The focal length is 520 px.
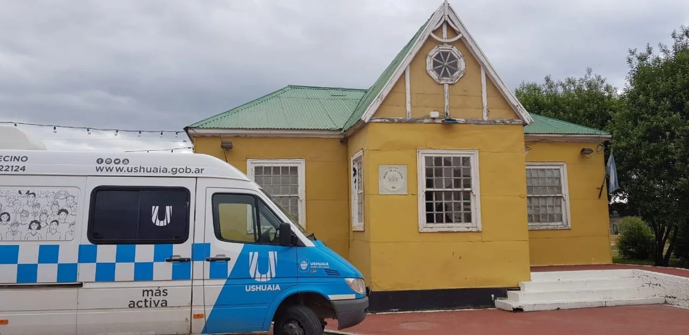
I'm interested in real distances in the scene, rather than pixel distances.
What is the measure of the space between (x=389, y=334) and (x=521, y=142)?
499 centimetres

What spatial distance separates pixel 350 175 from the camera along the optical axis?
1167 centimetres

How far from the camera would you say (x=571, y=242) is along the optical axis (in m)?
13.0

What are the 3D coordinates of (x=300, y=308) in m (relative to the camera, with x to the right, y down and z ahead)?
(-0.55, 1.75, 6.45)

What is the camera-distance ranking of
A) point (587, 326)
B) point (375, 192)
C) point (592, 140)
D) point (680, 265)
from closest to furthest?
point (587, 326) < point (375, 192) < point (592, 140) < point (680, 265)

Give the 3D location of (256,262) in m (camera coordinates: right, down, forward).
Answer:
(-1.09, 1.17, 6.38)

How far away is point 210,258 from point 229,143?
533cm

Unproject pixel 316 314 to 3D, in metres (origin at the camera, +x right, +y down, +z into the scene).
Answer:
(-0.37, 1.92, 6.77)

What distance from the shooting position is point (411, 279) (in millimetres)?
9883

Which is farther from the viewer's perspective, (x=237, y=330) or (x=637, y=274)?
(x=637, y=274)

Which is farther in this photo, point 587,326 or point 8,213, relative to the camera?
point 587,326

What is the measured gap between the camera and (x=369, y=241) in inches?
390

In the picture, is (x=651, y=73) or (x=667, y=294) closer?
(x=667, y=294)

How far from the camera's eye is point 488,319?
29.8ft

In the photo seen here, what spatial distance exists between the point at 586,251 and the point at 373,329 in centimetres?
733

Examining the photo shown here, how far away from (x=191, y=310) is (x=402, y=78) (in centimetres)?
614

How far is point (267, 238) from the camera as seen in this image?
21.3 feet

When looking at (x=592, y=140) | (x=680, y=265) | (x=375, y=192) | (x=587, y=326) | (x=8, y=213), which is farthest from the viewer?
(x=680, y=265)

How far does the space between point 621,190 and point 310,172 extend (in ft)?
30.0

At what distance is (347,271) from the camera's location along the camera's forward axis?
6.59 meters

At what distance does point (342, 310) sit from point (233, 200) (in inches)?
76.7

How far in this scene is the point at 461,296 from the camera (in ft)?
32.7

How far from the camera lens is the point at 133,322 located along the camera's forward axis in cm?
614
